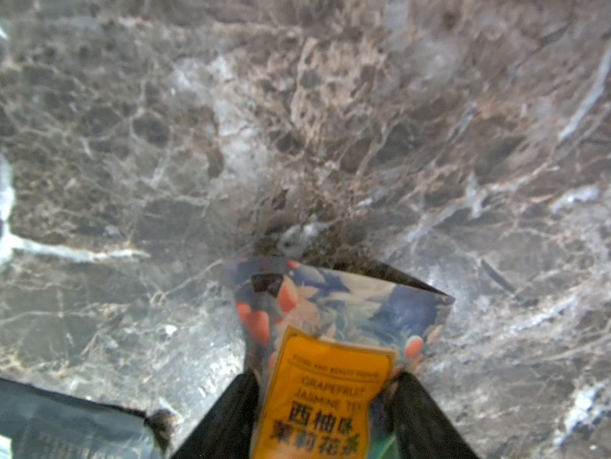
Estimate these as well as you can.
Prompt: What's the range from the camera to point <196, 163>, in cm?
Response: 8 cm

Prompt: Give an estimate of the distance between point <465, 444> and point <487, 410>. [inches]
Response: 2 in

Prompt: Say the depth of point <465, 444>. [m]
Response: 0.06 m

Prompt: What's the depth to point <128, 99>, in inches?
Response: 3 in

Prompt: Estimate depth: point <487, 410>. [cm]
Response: 9 cm

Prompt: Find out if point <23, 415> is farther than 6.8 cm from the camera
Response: yes

